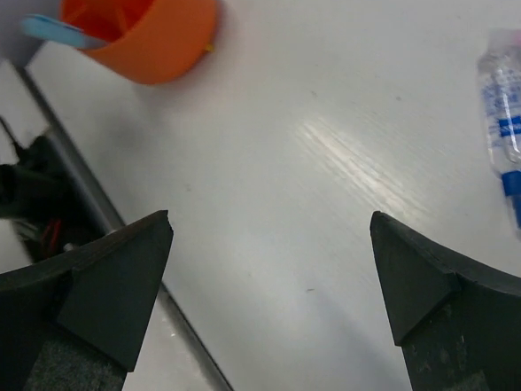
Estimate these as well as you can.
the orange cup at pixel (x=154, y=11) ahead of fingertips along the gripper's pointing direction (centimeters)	22.9
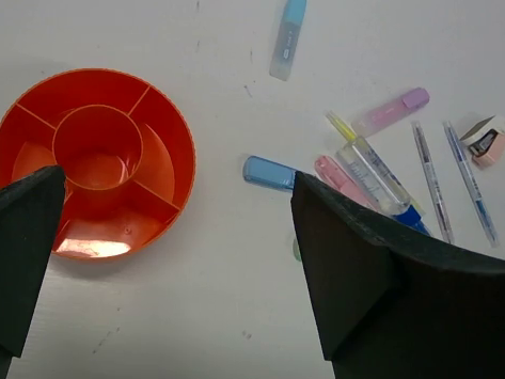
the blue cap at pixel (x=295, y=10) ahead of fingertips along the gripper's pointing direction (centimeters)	35.9
